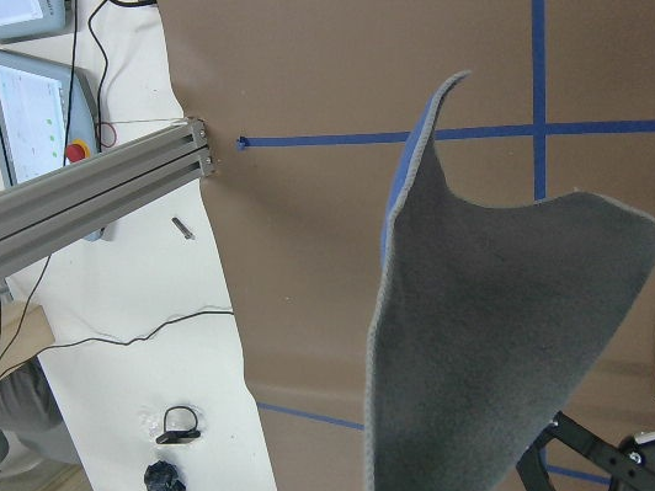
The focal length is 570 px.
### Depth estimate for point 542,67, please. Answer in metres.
Looks like 0.485 m.

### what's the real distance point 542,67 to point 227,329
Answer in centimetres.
Best guess: 66.8 cm.

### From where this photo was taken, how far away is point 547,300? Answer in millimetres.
About 272 mm.

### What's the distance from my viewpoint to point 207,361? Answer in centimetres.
Point 207,361 sits about 103.0 cm away.

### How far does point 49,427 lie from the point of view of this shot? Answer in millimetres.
Approximately 1426 mm.

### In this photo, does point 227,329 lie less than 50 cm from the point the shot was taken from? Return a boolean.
false

